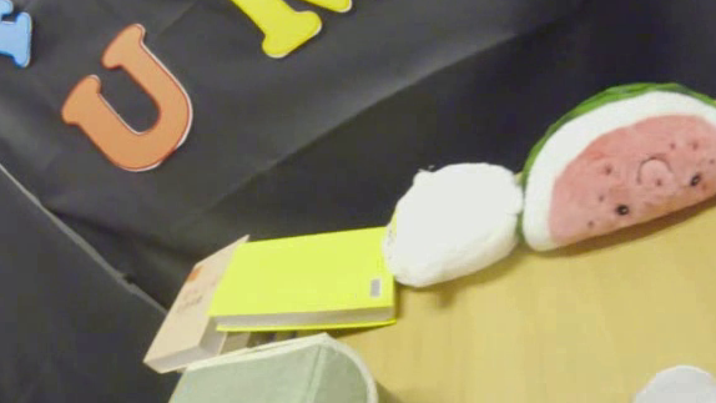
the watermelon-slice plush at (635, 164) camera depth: 0.313m
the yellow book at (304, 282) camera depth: 0.507m
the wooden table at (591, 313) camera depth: 0.318m
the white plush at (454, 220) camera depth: 0.417m
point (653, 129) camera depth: 0.300m
